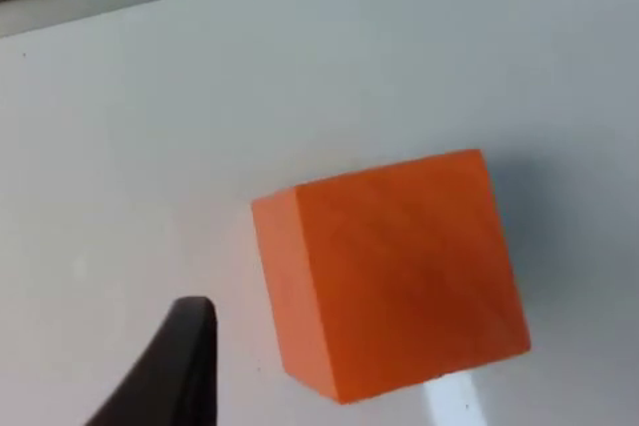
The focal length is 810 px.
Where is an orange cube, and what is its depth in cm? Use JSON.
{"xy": [393, 288], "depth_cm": 19.5}
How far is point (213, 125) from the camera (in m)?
0.254
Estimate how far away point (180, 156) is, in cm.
25.0
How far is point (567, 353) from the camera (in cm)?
26.2
